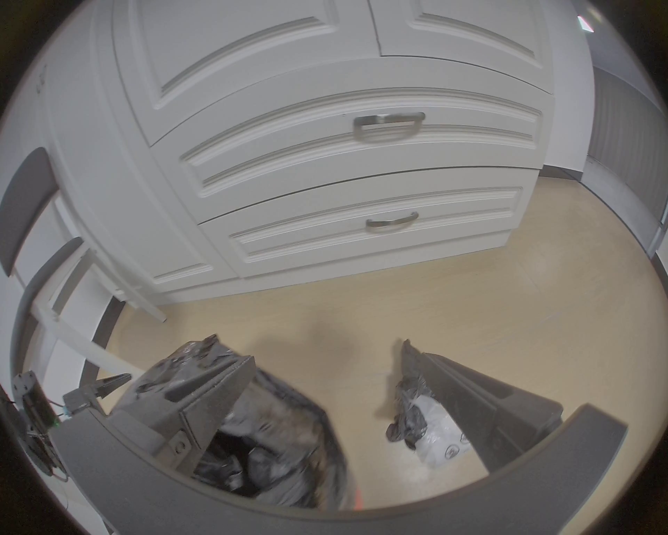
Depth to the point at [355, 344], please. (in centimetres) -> 36.6 cm
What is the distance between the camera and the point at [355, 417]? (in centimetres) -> 27.0 cm
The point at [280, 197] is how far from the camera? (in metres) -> 0.302 m
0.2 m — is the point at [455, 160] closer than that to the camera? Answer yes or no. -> No
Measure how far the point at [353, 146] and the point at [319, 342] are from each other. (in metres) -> 0.384 m
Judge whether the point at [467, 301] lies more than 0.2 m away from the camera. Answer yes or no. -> Yes
